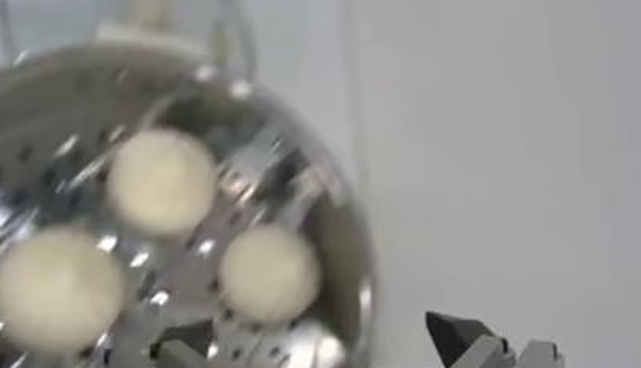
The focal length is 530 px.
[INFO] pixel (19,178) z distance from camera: 0.349 meters
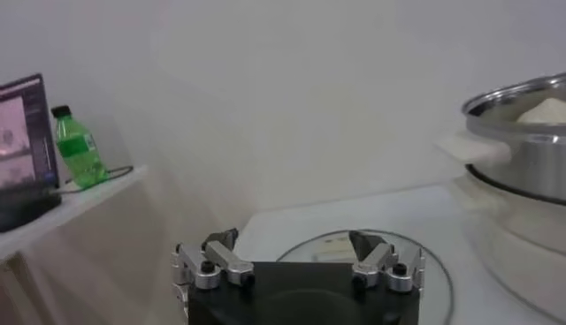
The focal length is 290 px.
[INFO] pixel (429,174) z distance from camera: 0.656 meters
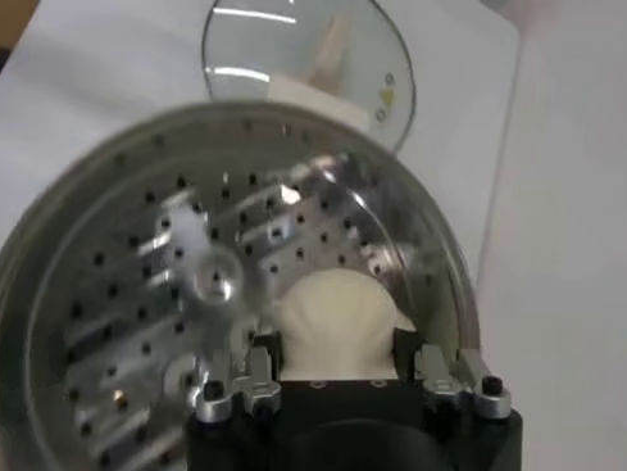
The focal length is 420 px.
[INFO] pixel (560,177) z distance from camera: 0.514 meters
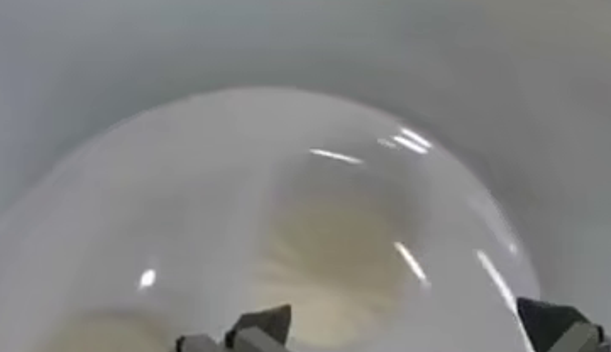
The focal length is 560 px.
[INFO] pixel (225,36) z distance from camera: 0.308 meters
